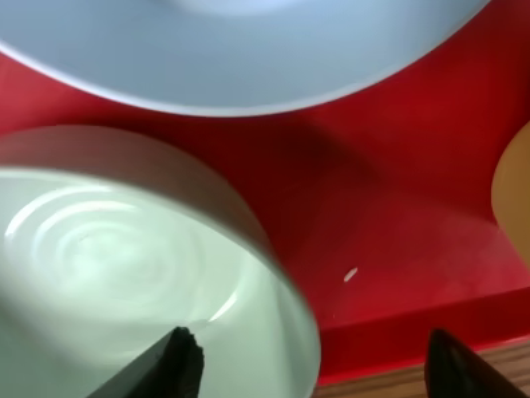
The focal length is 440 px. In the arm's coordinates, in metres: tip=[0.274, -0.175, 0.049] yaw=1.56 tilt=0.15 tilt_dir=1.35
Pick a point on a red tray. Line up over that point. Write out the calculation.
Red tray: pixel (359, 173)
Going straight down, the gripper lands at: (287, 219)
Error right in the picture ≈ 0.024 m
Error up in the picture ≈ 0.015 m
Picture right, in the arm's axes = (cos(yaw), sin(yaw)) = (cos(1.56), sin(1.56)) = (0.011, 1.000)
Picture up, in the arm's axes = (-sin(yaw), cos(yaw)) = (-1.000, 0.011)
Move = error right × picture right + error up × picture up = 0.024 × (0.011, 1.000) + 0.015 × (-1.000, 0.011) = (-0.015, 0.024) m
Goal = tip + move = (0.274, -0.175) + (-0.015, 0.024) = (0.259, -0.151) m
Length of the move = √((-0.015)² + 0.024²) = 0.028 m
Lined up to begin with (within 0.02 m)? 0.028 ≥ 0.02, so no
